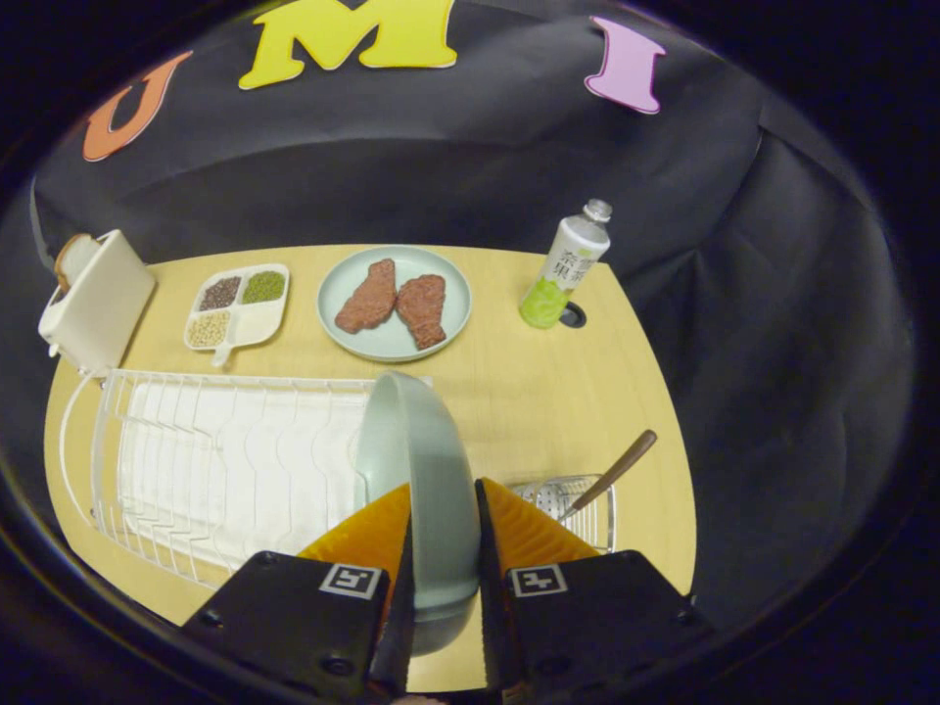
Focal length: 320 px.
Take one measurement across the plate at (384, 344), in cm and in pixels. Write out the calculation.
True size ~ 21.1 cm
Edges: (317, 304), (470, 304)
Size in the image = 470 - 317 = 153 px
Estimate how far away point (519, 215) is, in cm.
58.6
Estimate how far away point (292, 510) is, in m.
0.260
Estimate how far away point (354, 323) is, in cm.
38.8
